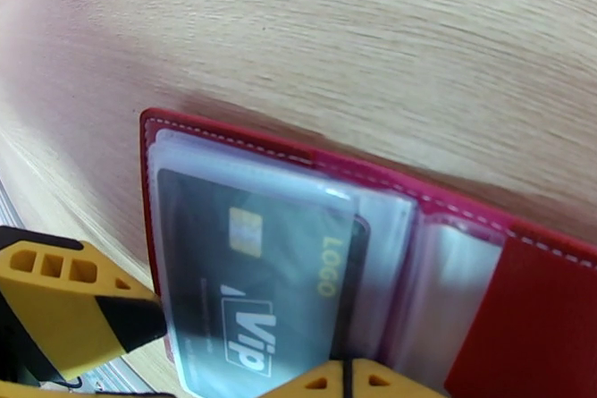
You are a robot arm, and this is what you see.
Prompt: Does the silvery grey credit card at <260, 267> fall inside a 2 inches radius around the gripper's fingertips? Answer yes or no.
Response: Yes.

Prompt: In the camera image, is the silvery grey credit card up or down from the card holder at <559, 337>?
Response: up

Prompt: Is the silvery grey credit card positioned on the right or on the left of the card holder at <559, 337>, as seen in the image?
Response: left

